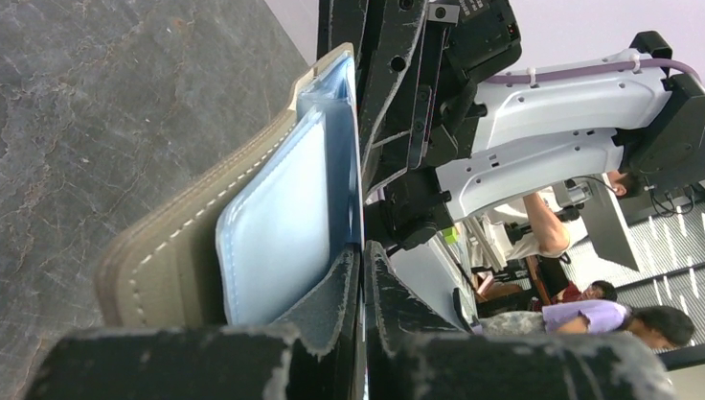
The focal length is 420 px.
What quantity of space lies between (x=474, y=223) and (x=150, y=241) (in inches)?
55.27

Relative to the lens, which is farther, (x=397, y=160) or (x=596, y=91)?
(x=596, y=91)

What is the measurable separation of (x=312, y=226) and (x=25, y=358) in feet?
0.613

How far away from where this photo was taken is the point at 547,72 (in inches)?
14.50

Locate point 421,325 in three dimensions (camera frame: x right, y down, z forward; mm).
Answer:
(13, 23, 75)

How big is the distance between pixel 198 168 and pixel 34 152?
127 mm

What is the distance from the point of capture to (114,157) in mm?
295

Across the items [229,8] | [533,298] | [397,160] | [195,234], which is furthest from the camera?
[533,298]

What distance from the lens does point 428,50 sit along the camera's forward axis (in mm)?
242

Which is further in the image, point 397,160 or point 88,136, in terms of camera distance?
point 88,136

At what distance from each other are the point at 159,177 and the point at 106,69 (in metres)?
0.091

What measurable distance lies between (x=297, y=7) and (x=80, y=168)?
1.647 feet

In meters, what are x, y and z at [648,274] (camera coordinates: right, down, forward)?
(2.890, 0.731, 3.906)

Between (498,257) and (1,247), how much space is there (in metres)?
1.443

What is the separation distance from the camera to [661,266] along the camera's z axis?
3894 millimetres

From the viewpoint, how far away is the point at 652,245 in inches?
159.63

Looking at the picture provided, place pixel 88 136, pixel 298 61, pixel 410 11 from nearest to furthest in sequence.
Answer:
pixel 410 11 → pixel 88 136 → pixel 298 61

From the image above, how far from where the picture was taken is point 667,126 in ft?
1.209

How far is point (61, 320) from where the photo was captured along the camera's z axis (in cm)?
22.7

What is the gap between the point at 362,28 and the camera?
0.709ft

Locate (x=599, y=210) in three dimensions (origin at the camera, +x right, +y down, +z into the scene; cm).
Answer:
(63.6, 2.7, 103.7)

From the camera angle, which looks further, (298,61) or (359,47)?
(298,61)

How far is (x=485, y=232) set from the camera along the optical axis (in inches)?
56.49
